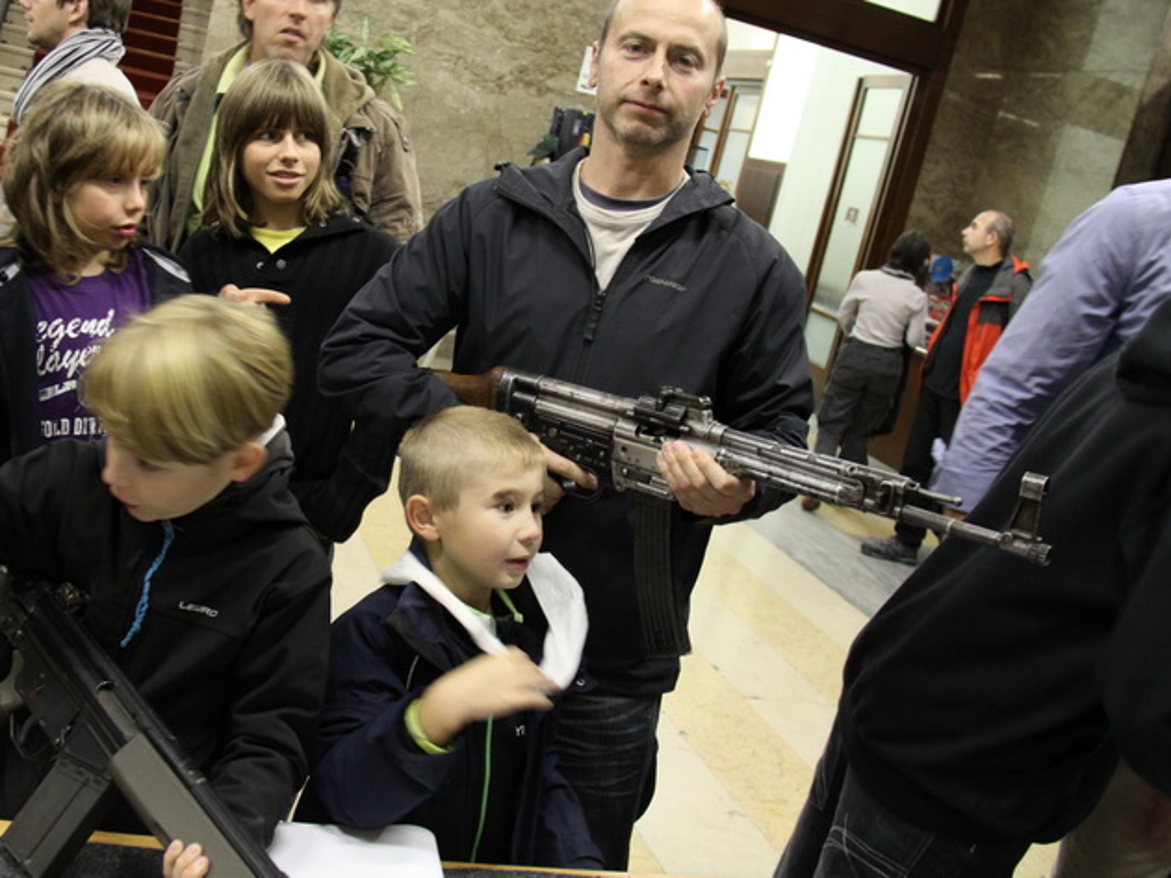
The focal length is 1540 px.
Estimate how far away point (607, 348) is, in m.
1.86
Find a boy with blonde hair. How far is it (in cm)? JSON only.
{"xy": [115, 520], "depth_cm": 158.2}
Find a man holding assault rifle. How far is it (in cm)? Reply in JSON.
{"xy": [611, 327], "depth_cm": 185.9}
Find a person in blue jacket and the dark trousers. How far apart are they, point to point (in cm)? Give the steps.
Person in blue jacket: pixel (461, 663), depth ≈ 167.3 cm
Dark trousers: pixel (609, 763), depth ≈ 187.5 cm
Gap across the image ≈ 24.1 cm
Depth gap = 187.5 - 167.3 = 20.2 cm
Straight-line distance = √(gap across the image² + depth gap²) = √(24.1² + 20.2²) = 31.4 cm
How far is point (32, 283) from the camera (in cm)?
187.5
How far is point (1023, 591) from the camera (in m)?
1.56
